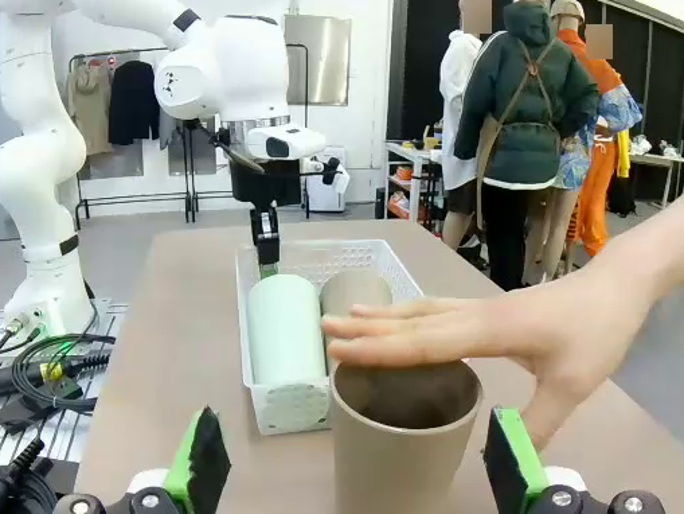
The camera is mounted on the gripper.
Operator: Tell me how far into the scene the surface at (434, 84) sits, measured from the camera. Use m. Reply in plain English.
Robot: 4.28 m, roughly.
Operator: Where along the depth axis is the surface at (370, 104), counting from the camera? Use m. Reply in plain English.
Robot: Depth: 4.21 m.
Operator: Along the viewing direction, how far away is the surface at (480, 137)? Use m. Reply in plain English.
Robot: Looks like 2.03 m.
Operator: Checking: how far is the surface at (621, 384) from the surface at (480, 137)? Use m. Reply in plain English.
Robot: approx 1.26 m
